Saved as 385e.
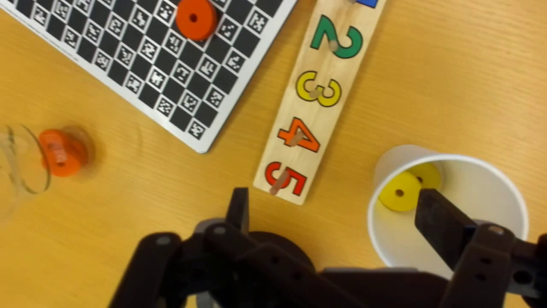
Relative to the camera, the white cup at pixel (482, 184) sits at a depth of 213 mm.
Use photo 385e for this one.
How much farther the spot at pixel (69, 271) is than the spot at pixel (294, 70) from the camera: 128 mm.
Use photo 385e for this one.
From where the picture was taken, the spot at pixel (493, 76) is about 264 mm away.
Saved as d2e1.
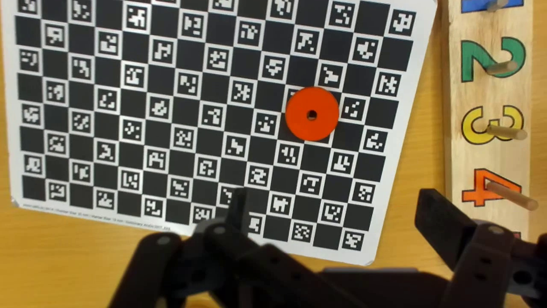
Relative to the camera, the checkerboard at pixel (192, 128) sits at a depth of 235 mm.
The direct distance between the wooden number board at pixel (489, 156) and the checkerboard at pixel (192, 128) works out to 215 mm.
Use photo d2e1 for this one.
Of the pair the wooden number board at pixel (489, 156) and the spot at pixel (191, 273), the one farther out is the wooden number board at pixel (489, 156).
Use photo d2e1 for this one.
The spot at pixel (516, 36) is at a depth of 210 mm.
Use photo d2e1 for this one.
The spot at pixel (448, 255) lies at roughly 131 mm from the camera.
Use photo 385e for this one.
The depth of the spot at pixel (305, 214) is 326 mm.
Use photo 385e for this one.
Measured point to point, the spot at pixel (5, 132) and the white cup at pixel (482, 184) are 437 mm apart.
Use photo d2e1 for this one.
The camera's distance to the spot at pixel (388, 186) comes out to 233 mm.
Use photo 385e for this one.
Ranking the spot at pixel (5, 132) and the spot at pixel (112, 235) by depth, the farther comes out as the spot at pixel (112, 235).
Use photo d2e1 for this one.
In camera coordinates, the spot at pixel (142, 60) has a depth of 226 mm.
